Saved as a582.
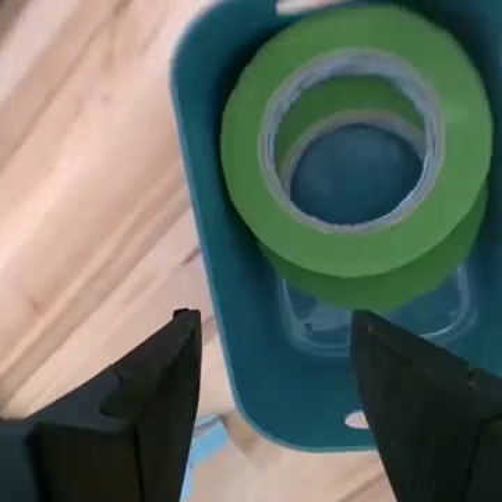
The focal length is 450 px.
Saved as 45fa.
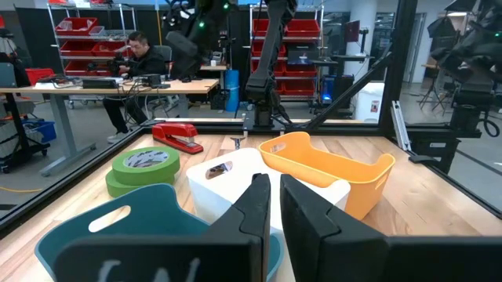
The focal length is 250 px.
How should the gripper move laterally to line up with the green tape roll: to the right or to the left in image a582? right
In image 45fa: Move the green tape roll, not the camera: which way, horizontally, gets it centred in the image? right
